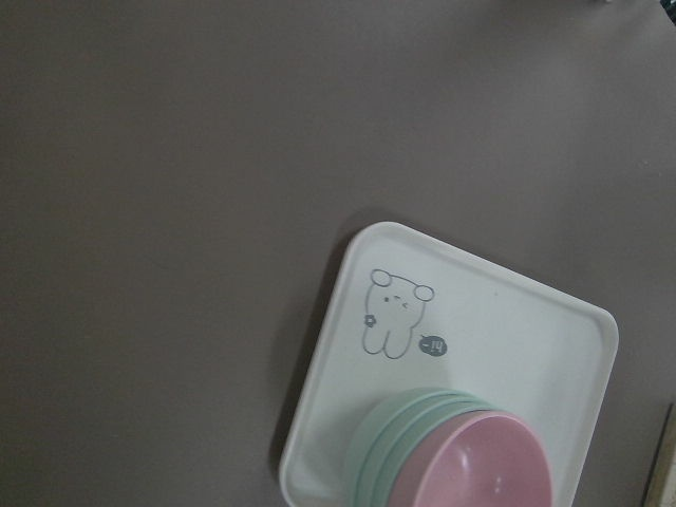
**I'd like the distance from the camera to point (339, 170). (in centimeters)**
about 35.0 cm

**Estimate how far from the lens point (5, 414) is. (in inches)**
about 10.9 in

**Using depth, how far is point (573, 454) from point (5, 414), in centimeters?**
about 47.6 cm

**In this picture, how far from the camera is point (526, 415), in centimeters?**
about 44.9 cm

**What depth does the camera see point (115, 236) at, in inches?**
about 11.6 in

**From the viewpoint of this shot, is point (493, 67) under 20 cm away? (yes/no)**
no

